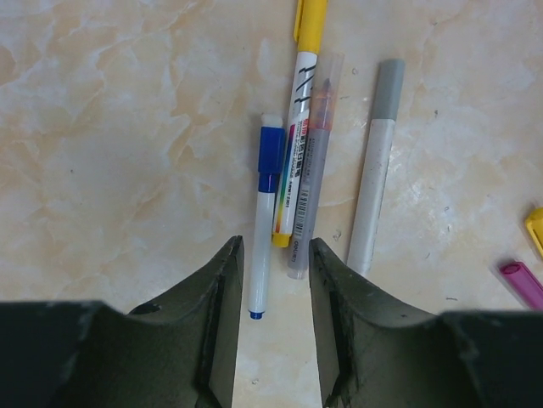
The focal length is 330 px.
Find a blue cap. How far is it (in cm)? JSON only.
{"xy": [270, 154], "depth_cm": 16.6}
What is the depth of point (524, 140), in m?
0.19
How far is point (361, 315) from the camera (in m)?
0.07
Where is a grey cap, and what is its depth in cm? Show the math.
Location: (389, 89)
Opposite edges: (383, 118), (393, 59)
Size in the image = sqrt((393 - 383)^2 + (118 - 59)^2) = 60 px
Actual size ≈ 3.0 cm
Distance = focal length * actual size / size in the image = 330 * 3.0 / 60 = 16.5 cm
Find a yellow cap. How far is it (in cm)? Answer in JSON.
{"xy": [310, 17], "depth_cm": 16.1}
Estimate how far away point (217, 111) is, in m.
0.17
